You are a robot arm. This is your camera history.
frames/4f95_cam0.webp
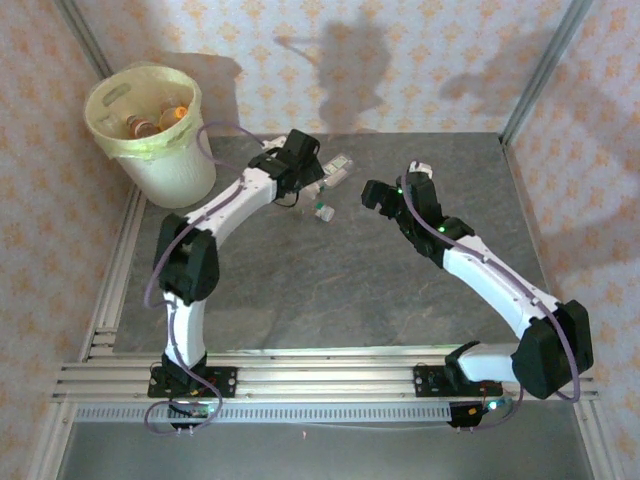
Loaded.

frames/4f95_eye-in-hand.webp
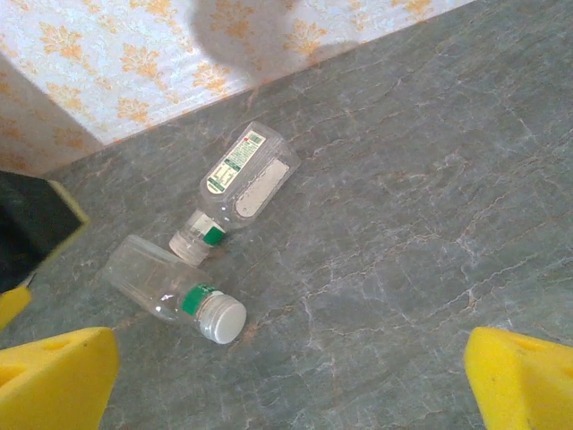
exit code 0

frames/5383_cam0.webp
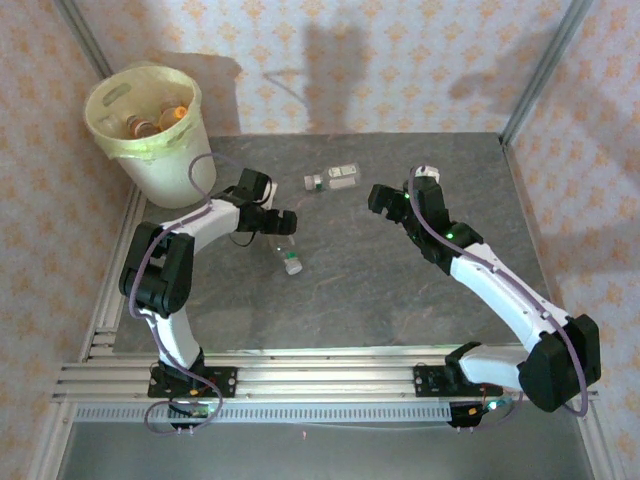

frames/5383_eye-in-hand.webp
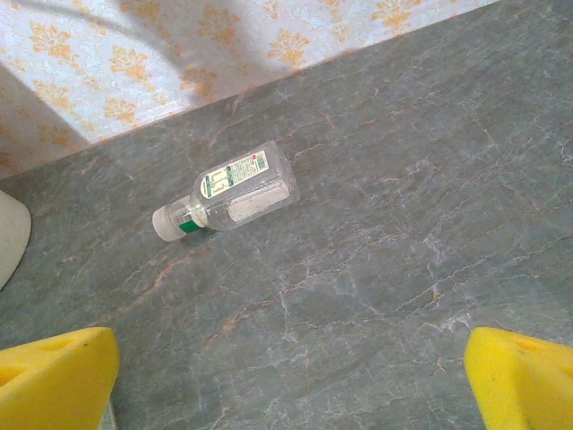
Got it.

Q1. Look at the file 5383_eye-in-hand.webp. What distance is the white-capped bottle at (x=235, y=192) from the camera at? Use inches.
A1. approximately 13.9 in

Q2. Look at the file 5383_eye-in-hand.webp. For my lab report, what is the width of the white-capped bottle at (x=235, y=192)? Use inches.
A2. approximately 2.8 in

